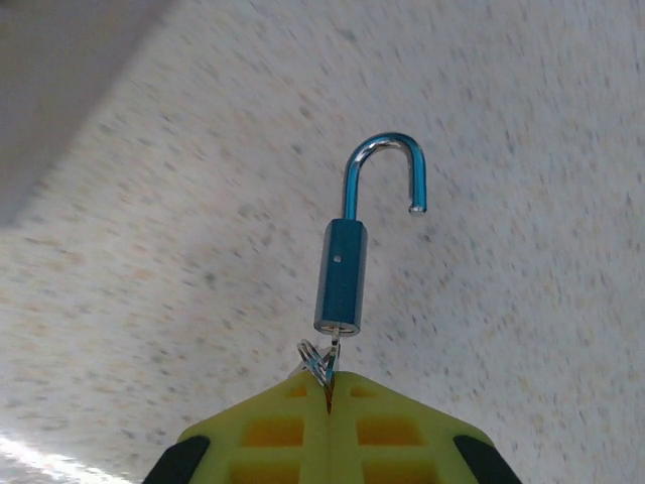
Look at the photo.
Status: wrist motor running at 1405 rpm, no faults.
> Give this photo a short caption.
Unlocked padlock at the gripper's tips
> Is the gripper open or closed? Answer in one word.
Closed
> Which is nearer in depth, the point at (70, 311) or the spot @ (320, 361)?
spot @ (320, 361)
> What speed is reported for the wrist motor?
1405 rpm
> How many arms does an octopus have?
An octopus has eight arms.
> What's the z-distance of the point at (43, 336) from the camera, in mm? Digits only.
148
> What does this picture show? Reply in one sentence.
A yellow gripper pinches a metal ring at the end of a teal padlock with its shackle open, above a pale speckled surface.
